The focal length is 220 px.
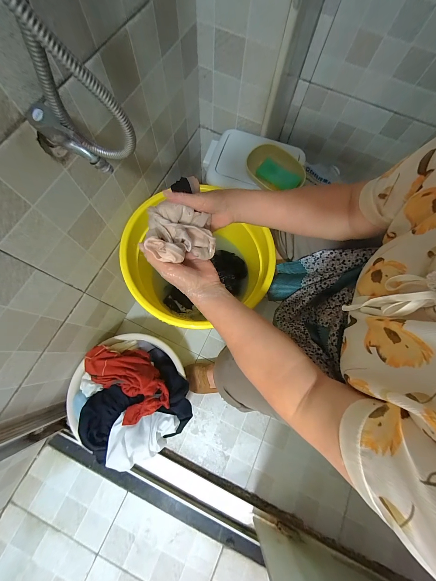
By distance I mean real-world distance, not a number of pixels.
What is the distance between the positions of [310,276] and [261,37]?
515 millimetres

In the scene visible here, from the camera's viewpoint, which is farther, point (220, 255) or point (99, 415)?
point (220, 255)

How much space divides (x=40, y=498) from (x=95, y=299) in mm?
592

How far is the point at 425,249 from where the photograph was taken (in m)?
0.24

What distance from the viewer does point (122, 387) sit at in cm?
57.3

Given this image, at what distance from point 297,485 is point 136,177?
0.99 metres

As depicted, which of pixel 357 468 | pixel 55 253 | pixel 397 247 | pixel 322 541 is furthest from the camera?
pixel 322 541

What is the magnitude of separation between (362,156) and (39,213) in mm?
1157

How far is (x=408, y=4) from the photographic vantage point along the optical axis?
563mm

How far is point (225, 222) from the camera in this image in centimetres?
40.3

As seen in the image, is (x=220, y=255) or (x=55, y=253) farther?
(x=220, y=255)

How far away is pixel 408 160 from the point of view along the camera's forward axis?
275mm

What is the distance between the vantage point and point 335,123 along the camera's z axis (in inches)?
33.93

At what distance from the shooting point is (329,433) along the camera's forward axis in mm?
222

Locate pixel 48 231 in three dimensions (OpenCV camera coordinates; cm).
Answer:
(-28.2, -9.9, 36.2)

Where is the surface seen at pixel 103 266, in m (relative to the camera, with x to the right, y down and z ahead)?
(-0.280, -0.059, 0.535)

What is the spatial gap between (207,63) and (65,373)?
2.884 ft

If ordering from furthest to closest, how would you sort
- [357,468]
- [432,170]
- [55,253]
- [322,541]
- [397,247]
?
1. [322,541]
2. [55,253]
3. [397,247]
4. [432,170]
5. [357,468]

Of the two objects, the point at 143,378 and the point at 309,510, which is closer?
the point at 143,378

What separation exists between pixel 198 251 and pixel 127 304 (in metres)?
0.52

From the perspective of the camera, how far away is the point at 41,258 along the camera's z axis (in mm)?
372

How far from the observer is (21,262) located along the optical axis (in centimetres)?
34.4

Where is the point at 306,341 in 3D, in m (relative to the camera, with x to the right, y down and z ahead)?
(0.173, 0.099, 0.426)
